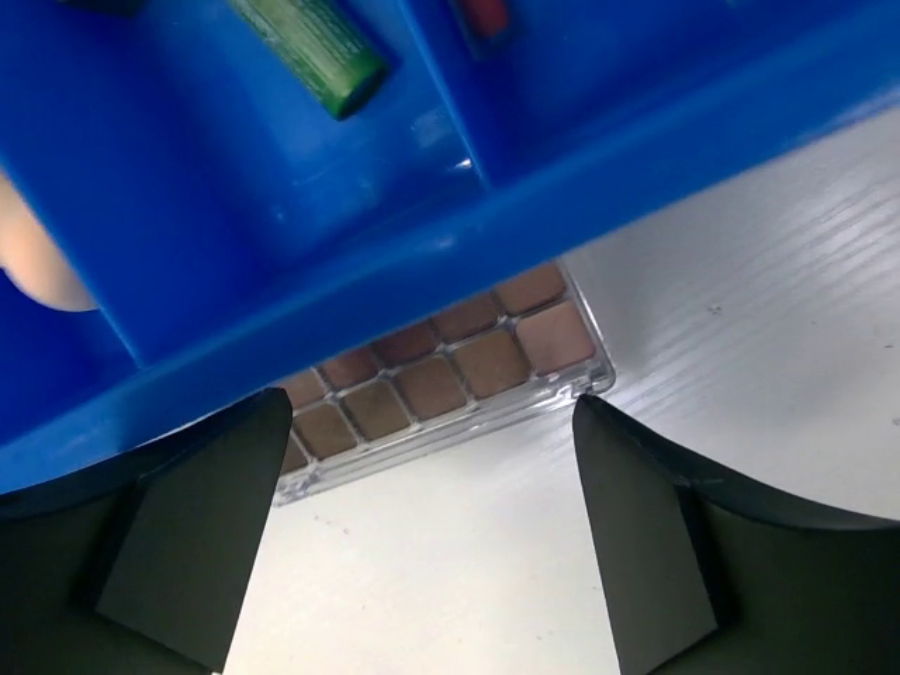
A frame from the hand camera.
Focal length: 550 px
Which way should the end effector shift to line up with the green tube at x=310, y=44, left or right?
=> Left.
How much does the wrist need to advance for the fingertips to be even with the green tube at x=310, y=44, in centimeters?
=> About 4.9 centimeters.
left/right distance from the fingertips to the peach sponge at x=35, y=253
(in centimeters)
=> 9.6 centimeters left.
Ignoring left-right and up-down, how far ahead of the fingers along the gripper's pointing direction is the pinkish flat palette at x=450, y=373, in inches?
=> About 0.8 inches.
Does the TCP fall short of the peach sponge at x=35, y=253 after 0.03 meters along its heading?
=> No.
